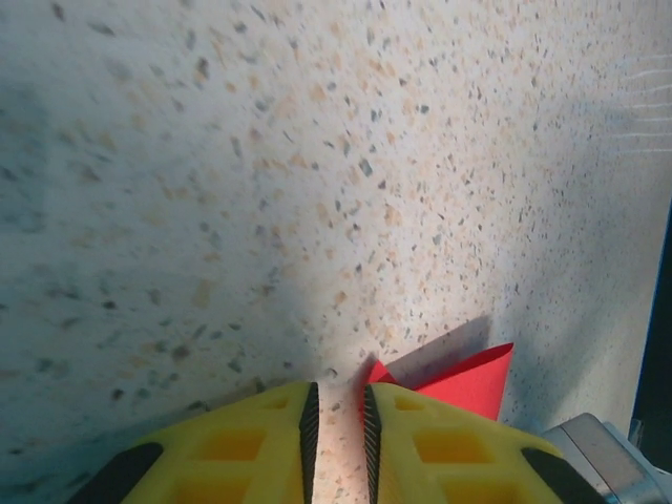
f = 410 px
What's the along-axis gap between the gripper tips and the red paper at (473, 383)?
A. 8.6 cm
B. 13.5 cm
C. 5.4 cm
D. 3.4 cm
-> D
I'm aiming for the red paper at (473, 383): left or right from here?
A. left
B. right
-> B
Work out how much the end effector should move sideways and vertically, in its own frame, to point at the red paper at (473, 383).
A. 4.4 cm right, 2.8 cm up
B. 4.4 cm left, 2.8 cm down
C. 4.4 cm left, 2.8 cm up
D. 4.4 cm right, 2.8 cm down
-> D
